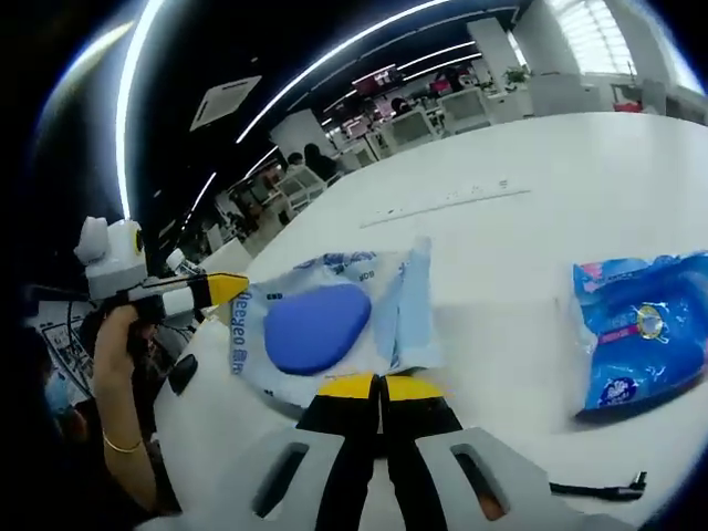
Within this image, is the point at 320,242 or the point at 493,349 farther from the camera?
the point at 320,242

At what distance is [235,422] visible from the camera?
0.622ft

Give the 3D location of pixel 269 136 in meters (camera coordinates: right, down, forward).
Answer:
(-2.368, -2.974, 4.201)

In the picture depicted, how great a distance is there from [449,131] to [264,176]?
4.132 meters

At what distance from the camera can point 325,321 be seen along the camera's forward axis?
0.601 ft

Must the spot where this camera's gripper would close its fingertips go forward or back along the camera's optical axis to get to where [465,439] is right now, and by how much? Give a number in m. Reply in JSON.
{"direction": "back", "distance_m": 0.073}

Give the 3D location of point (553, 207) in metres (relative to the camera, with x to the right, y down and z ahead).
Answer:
(0.210, -0.074, 0.212)

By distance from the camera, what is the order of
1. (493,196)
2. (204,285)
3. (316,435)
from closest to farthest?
(316,435)
(204,285)
(493,196)

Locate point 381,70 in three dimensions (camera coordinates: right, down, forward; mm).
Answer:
(67, -2604, 2221)

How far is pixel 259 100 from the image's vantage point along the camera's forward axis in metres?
3.090

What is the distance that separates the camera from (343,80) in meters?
3.763

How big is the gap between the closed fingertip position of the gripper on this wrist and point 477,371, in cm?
5.9

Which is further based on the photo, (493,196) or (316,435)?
(493,196)

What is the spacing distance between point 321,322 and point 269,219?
16.646 feet

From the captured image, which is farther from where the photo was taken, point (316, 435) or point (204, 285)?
point (204, 285)

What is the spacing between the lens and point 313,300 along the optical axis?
20.3cm

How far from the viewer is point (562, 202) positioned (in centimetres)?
20.8

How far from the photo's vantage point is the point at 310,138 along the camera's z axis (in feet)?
14.867

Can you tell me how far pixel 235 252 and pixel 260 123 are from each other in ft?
13.265

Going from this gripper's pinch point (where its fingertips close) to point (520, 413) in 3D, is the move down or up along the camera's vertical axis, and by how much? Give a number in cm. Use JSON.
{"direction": "down", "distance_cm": 2.9}

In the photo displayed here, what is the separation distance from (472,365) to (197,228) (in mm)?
5921

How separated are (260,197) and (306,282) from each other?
17.551ft

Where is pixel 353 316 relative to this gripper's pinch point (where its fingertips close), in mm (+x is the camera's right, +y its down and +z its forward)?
(-28, -20, 47)

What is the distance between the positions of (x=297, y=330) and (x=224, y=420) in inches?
7.04

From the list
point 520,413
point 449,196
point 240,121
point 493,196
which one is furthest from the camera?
point 240,121

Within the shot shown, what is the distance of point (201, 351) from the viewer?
375 millimetres

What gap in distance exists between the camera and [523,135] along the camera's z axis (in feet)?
1.465
